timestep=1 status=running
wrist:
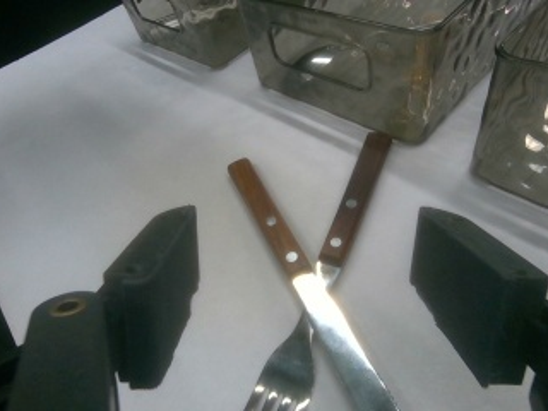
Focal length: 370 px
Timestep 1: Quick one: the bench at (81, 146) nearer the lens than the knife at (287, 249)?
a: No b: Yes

a

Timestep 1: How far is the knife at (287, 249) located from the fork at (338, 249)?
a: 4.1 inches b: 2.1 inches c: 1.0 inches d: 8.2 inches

c

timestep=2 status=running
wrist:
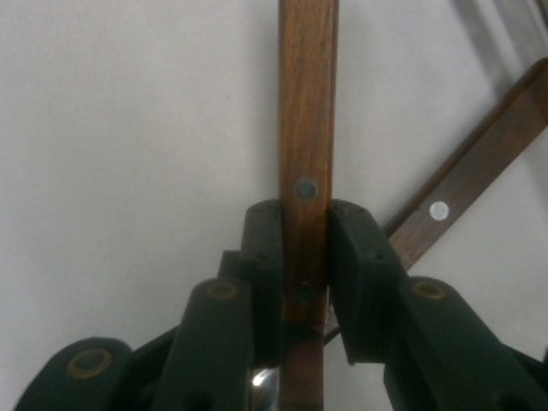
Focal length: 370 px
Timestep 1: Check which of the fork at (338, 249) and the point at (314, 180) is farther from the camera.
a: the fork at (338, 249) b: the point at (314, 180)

b

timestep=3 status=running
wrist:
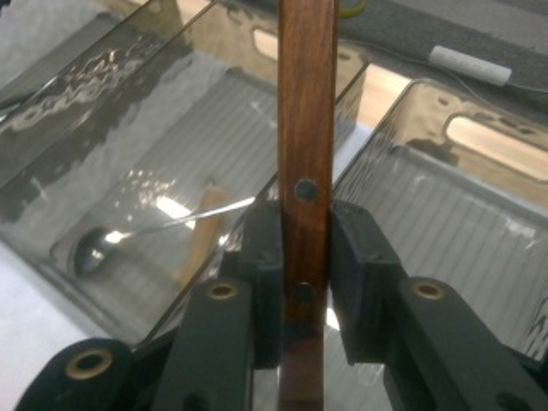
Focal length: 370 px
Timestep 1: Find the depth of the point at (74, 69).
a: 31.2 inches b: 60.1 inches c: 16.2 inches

c

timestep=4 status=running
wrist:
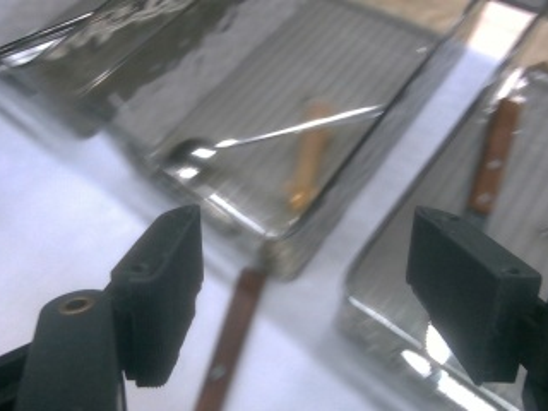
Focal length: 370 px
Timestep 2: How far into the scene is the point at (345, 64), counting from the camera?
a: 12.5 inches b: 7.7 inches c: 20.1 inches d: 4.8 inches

d

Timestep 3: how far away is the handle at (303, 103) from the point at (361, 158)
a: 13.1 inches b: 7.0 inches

b

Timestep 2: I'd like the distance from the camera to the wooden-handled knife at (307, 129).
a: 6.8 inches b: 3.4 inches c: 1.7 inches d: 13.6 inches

b

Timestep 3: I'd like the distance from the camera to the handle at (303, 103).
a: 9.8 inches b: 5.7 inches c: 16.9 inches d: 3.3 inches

d

